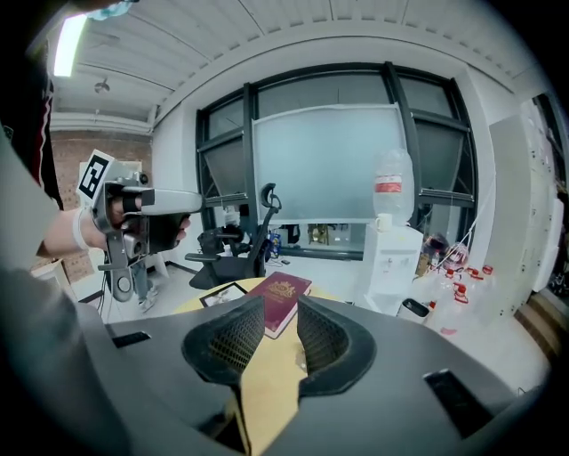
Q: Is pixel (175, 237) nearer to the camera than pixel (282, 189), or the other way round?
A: Pixel (175, 237).
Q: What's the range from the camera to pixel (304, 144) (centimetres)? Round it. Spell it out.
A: One hundred twenty-six centimetres.
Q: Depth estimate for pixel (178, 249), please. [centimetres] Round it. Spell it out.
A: One hundred eighty-four centimetres.
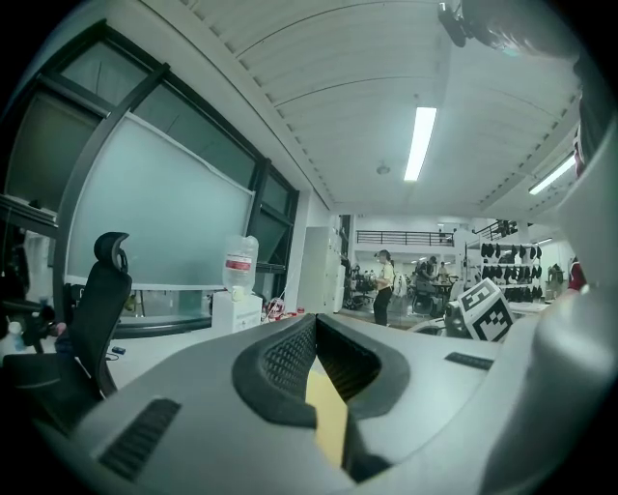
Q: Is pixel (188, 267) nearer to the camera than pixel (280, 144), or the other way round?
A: Pixel (188, 267).
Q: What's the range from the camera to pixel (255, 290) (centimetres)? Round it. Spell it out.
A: Two hundred twenty-eight centimetres.
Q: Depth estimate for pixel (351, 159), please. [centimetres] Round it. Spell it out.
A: Two hundred nine centimetres.
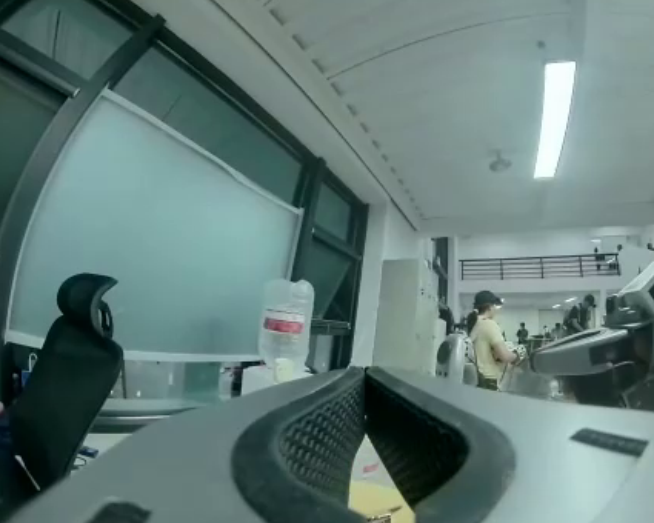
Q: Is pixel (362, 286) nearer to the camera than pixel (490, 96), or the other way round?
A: Pixel (490, 96).
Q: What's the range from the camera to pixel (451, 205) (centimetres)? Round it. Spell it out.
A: Two hundred ninety-six centimetres.
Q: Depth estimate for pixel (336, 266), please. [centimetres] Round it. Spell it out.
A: Two hundred forty-eight centimetres.
